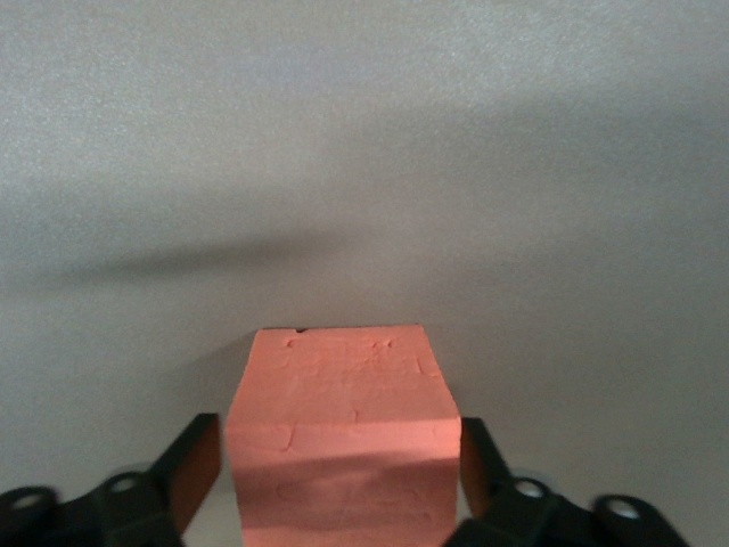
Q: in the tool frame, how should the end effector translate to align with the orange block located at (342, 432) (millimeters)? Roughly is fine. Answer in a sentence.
Shift it 4 millimeters right and 28 millimeters up.
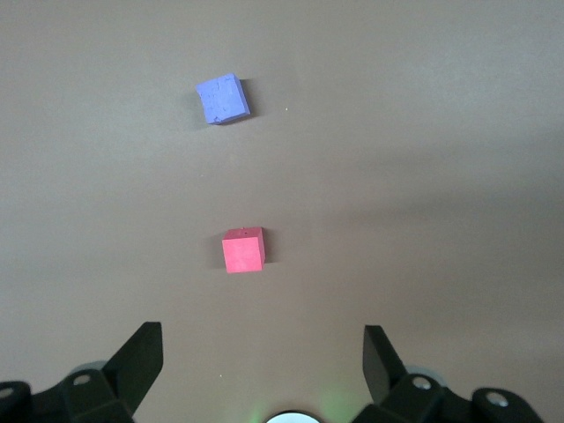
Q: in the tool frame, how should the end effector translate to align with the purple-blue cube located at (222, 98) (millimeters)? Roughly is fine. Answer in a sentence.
Shift it 83 millimeters left and 205 millimeters up.
